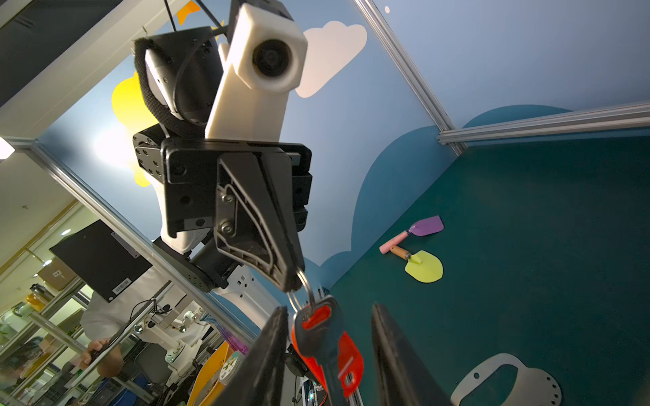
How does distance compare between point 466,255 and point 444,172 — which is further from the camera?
point 444,172

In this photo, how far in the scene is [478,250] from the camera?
0.507 meters

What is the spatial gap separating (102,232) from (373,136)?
0.991 metres

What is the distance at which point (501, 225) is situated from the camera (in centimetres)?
51.2

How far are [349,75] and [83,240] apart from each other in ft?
3.337

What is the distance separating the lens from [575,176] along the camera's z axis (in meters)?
0.476

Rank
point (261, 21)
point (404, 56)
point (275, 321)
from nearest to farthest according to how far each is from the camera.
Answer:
1. point (275, 321)
2. point (261, 21)
3. point (404, 56)

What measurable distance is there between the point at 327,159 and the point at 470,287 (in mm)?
536

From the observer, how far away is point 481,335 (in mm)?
385

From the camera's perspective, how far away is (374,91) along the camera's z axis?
82.1 centimetres

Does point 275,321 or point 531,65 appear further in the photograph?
point 531,65

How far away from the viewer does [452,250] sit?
558mm

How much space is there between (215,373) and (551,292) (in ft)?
3.416

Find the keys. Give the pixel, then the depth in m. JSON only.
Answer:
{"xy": [327, 337], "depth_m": 0.103}

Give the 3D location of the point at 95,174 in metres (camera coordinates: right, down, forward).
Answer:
(-0.702, -0.030, 0.693)

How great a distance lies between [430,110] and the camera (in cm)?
85.6

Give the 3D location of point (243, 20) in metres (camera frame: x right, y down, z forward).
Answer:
(-0.042, -0.077, 0.114)

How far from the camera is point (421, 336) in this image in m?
0.457

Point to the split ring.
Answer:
[306, 285]
